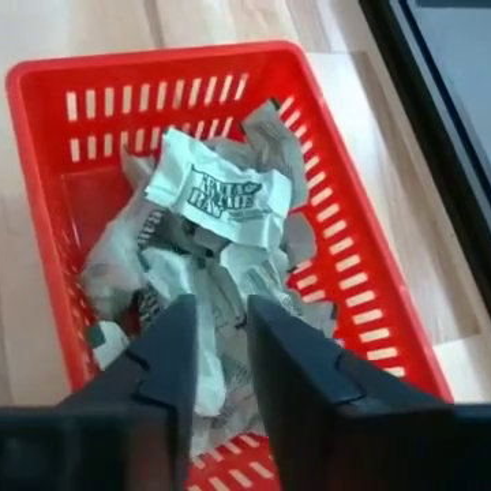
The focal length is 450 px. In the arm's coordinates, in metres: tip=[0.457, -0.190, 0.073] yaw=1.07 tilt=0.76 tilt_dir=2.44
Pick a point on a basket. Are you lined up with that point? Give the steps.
Basket: pixel (36, 162)
Where the gripper would land if lowered vertically: (177, 360)
Offset right in the image: about -0.055 m
Offset up in the image: about 0.051 m
Image right, in the arm's axes = (cos(yaw), sin(yaw)) = (cos(1.07), sin(1.07)) = (0.480, 0.877)
Image up, in the arm's axes = (-sin(yaw), cos(yaw)) = (-0.877, 0.480)
Move = offset right * image right + offset up * image up = -0.055 * (0.480, 0.877) + 0.051 * (-0.877, 0.480) = (-0.071, -0.024) m
New position = tip + move = (0.457, -0.190) + (-0.071, -0.024) = (0.386, -0.214) m
Length of the move = sqrt((-0.071)^2 + (-0.024)^2) = 0.075 m
Lined up (within 0.02 m)? 0.075 >= 0.02, so no
